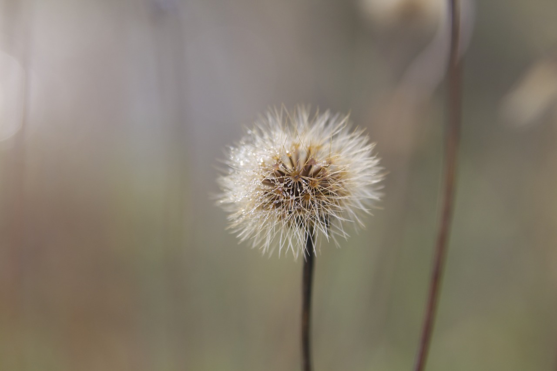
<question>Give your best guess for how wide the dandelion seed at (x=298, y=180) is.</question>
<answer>2.4 centimeters</answer>
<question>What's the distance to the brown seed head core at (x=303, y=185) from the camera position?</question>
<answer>6.9 centimeters</answer>
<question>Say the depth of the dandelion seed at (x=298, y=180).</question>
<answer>7.0 centimeters</answer>
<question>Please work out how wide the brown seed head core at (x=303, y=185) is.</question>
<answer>1.2 centimeters</answer>
